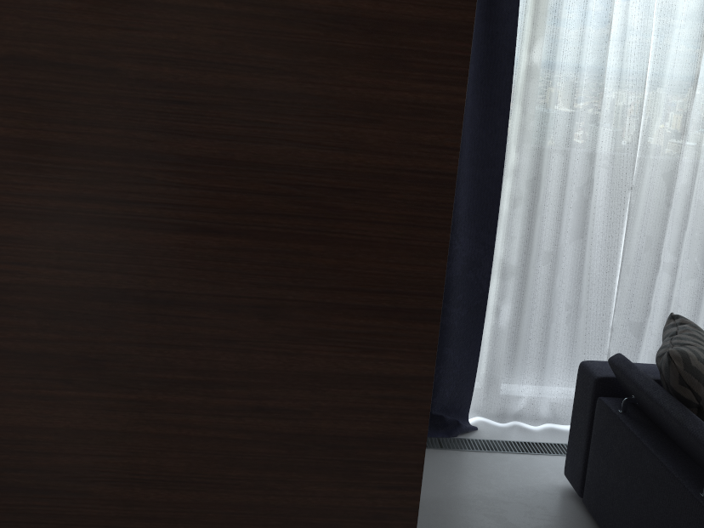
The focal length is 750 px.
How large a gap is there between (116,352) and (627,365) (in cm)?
178

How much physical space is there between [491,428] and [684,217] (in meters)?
1.27

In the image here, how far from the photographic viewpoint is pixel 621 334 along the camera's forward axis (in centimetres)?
344

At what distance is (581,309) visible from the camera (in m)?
3.36

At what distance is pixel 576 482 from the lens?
288 centimetres

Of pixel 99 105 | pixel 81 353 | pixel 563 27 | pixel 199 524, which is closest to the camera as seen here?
pixel 99 105

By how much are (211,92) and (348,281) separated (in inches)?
17.9

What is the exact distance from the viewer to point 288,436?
5.15 ft

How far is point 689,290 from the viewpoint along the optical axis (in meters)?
3.40

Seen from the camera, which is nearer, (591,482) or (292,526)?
(292,526)

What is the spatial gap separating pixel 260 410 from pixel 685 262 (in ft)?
8.29

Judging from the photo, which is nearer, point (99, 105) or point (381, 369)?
point (99, 105)

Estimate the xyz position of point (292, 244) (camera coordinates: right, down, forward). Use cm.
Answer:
(-12, -4, 148)

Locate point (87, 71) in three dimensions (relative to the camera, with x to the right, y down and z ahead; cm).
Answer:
(-49, -36, 137)

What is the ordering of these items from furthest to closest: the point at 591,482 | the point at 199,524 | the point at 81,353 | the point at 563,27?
the point at 563,27, the point at 591,482, the point at 199,524, the point at 81,353

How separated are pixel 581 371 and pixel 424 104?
1.77 m

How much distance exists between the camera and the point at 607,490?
2.62 meters

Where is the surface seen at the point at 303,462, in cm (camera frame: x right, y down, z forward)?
(-10, 40, 159)

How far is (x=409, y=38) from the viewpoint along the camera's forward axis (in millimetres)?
1398

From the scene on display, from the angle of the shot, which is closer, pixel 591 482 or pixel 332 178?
pixel 332 178

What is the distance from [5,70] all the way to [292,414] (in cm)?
86

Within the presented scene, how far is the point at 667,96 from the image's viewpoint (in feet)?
10.6

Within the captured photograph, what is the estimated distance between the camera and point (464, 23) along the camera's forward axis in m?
1.40
